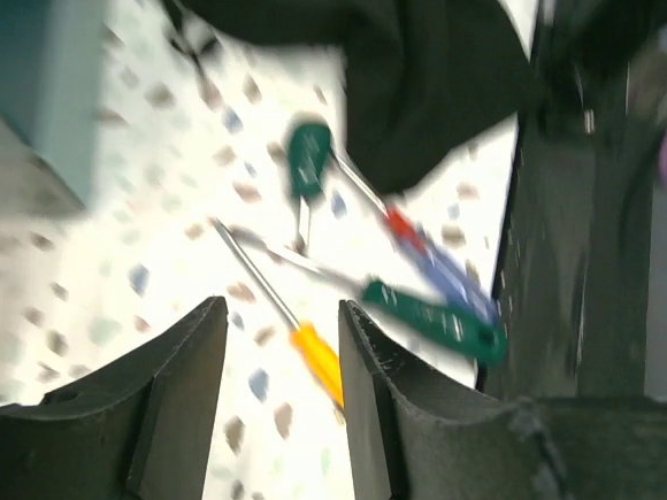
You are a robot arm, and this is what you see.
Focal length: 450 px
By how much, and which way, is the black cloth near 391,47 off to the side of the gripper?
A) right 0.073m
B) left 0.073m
A) right 0.073m
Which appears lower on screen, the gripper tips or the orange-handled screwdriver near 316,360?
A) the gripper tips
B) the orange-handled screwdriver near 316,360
B) the orange-handled screwdriver near 316,360
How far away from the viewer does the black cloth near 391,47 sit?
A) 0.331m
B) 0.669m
A) 0.331m
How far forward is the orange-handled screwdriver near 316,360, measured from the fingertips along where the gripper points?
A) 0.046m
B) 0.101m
A) 0.046m
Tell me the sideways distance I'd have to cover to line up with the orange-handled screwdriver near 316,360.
Right 0.015m.
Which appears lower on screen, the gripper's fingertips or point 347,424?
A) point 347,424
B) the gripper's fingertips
A) point 347,424
